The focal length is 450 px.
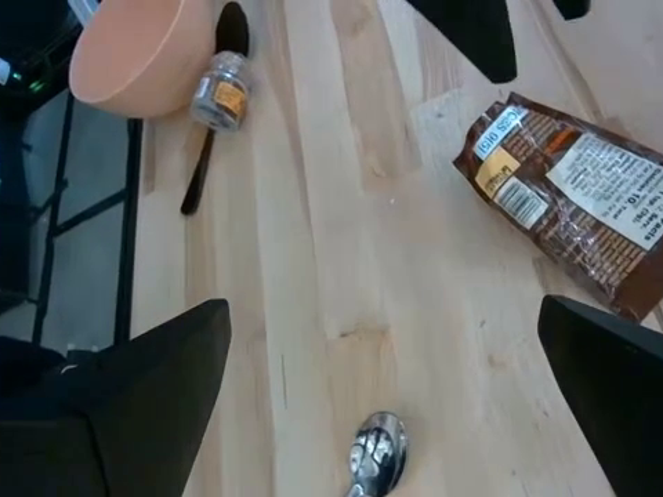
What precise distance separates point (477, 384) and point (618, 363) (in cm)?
16.2

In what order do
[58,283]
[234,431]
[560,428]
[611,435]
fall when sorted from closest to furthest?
1. [611,435]
2. [560,428]
3. [234,431]
4. [58,283]

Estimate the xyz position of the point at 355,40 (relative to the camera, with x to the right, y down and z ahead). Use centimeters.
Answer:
(2.0, -16.6, 35.6)

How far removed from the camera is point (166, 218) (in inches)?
16.06

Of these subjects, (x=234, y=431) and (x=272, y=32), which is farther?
(x=272, y=32)

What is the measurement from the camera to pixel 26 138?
266.4 cm

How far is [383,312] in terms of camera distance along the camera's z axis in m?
0.271

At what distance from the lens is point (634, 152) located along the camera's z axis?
0.721 feet

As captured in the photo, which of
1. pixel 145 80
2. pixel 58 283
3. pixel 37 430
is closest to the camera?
pixel 37 430

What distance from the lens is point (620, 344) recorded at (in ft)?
0.255

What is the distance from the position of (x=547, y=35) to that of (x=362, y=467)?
0.276 m

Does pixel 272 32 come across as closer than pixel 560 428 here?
No

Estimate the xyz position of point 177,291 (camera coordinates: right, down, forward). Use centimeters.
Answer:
(-12.4, 3.5, 37.1)

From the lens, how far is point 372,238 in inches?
11.45

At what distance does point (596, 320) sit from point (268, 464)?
24.5 centimetres

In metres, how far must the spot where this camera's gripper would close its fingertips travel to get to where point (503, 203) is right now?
0.148

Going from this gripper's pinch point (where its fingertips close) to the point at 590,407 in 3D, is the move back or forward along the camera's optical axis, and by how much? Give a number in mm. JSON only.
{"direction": "back", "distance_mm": 21}

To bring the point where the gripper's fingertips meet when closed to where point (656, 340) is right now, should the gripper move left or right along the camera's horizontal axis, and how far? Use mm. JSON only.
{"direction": "right", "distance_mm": 42}

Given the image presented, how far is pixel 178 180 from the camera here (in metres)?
0.417

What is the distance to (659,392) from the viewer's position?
0.070m

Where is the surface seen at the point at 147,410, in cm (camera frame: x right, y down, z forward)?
(-2.9, 2.6, 7.3)

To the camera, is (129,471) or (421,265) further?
(421,265)

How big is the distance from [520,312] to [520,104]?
4.35 inches

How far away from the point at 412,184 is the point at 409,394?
0.129 meters

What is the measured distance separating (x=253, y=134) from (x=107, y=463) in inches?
13.57

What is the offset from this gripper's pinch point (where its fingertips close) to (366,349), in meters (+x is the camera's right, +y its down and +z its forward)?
(0.006, 0.043, 0.161)

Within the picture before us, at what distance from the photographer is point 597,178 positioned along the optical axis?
22.1cm
